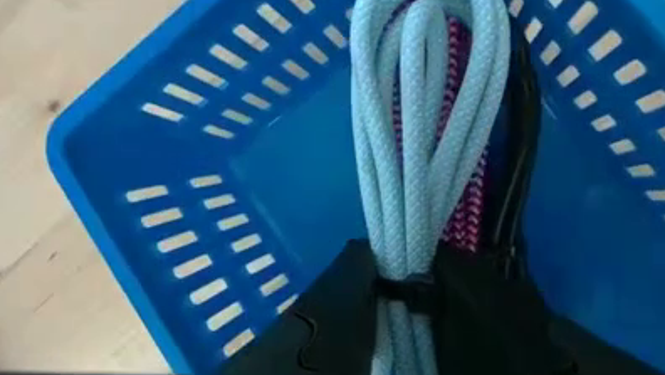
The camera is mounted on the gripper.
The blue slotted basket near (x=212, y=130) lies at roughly 15.2cm from the camera.
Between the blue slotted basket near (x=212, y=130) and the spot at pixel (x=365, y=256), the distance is 7.3cm.
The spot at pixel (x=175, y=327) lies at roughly 11.7cm from the camera.
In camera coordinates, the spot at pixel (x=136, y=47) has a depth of 11.5cm.
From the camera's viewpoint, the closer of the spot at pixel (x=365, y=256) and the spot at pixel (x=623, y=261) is the spot at pixel (x=365, y=256).
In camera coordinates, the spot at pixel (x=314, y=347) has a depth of 6.4cm.
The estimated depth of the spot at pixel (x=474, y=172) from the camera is 11.2cm.
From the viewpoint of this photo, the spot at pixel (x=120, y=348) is 18.3cm away.
